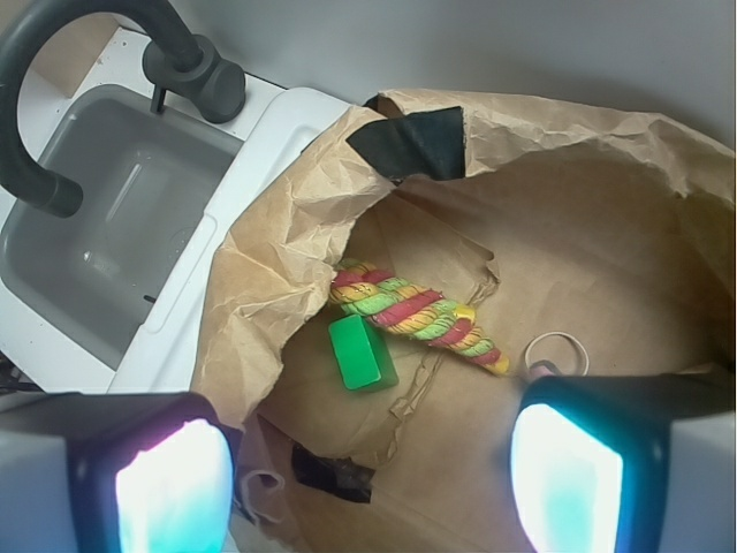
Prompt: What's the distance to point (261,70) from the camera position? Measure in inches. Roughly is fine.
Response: Roughly 10 inches.

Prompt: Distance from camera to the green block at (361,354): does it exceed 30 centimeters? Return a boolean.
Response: False

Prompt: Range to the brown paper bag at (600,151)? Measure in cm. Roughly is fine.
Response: The brown paper bag at (600,151) sits about 12 centimeters away.

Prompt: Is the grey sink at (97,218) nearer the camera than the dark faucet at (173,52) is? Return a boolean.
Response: False

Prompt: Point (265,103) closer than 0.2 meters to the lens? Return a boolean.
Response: False

